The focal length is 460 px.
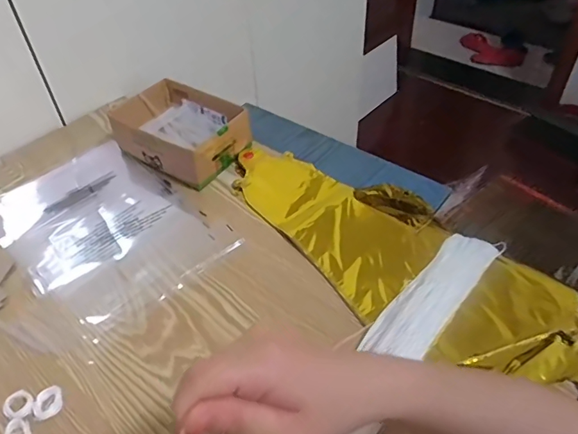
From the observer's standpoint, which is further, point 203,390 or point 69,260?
point 69,260

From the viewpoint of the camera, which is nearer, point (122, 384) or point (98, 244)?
point (122, 384)

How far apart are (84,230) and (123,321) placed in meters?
0.160

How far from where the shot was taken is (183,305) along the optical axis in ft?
1.695

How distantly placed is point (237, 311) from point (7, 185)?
434 mm

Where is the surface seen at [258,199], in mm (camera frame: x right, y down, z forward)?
(-42, -25, 631)

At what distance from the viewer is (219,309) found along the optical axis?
51.3 cm

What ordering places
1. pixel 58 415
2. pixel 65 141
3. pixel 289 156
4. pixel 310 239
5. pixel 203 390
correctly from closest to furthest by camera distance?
1. pixel 203 390
2. pixel 58 415
3. pixel 310 239
4. pixel 289 156
5. pixel 65 141

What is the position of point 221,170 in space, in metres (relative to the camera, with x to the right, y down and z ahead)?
(-0.100, -0.069, 0.666)

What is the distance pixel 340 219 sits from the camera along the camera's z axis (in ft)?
1.926

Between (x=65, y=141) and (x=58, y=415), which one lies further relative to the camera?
(x=65, y=141)

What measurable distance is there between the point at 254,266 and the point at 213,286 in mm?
54

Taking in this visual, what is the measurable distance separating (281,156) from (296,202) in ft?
0.331

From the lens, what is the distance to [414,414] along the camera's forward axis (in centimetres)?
27.9

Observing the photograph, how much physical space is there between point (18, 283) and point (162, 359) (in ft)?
0.708

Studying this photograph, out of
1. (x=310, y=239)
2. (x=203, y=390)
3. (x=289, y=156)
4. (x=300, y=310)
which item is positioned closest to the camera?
(x=203, y=390)

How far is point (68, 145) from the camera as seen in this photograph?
0.754 metres

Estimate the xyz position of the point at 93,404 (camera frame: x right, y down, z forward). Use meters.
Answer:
(-0.187, 0.178, 0.443)

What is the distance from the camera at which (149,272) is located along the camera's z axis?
550mm

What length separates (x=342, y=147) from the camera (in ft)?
2.507

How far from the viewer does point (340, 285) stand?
527 mm

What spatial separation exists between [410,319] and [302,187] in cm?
24.0

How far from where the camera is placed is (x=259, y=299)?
20.50 inches
